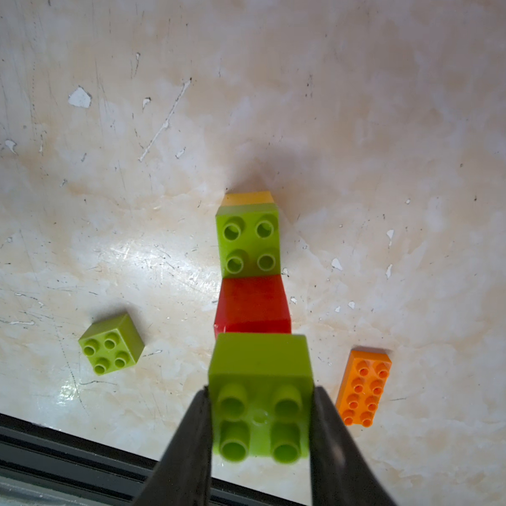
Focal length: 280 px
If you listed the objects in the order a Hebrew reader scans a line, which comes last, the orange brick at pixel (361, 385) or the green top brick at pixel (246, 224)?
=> the green top brick
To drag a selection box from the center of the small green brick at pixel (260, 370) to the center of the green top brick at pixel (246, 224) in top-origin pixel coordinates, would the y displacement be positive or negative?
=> negative
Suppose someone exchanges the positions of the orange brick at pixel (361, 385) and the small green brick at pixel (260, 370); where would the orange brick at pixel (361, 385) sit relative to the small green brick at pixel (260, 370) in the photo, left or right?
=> left
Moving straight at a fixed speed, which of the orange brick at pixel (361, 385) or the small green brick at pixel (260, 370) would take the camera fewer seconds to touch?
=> the small green brick
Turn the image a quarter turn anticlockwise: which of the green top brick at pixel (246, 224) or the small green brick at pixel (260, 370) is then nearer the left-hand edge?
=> the green top brick
